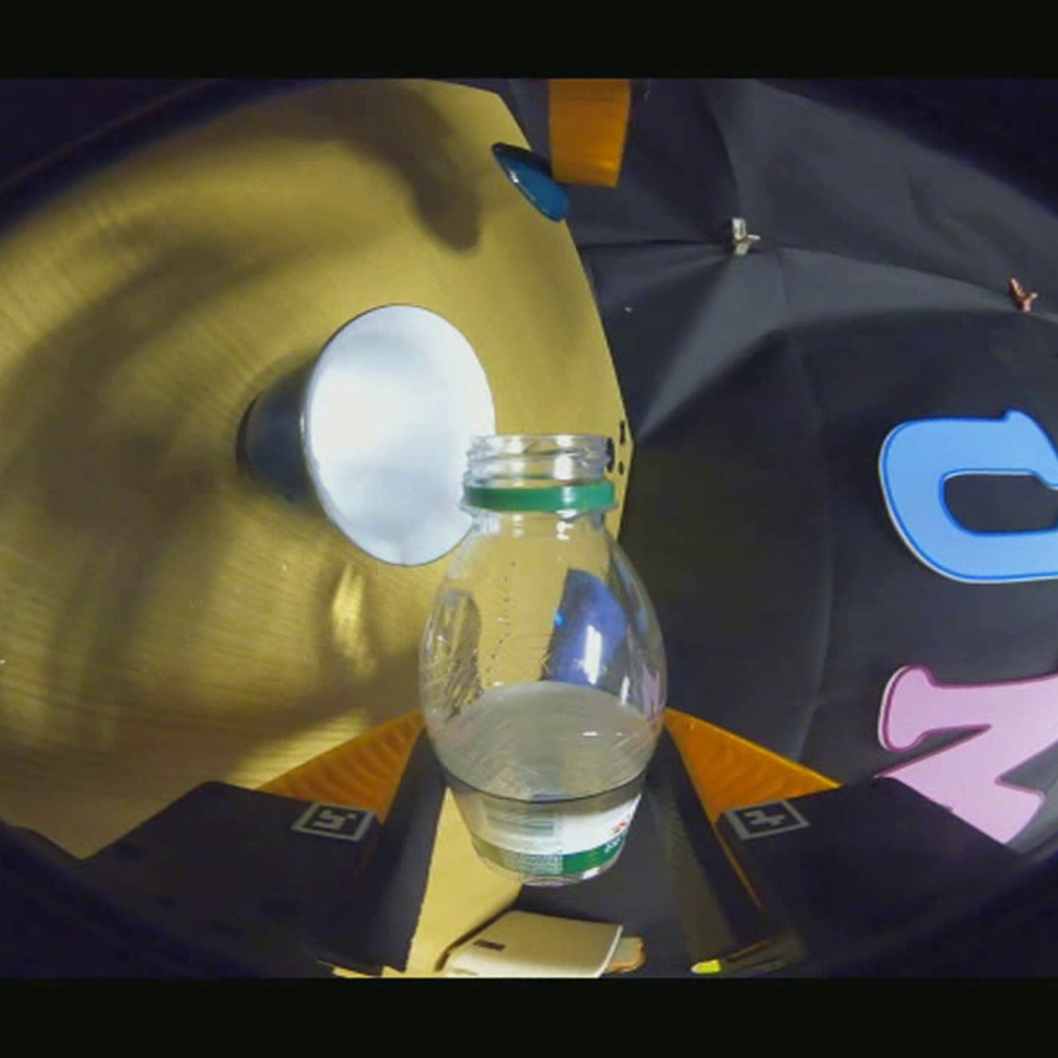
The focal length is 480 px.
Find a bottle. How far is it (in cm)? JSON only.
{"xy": [545, 651], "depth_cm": 9.8}
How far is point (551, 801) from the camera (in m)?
0.102
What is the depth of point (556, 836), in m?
0.107
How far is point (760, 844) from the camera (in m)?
0.064
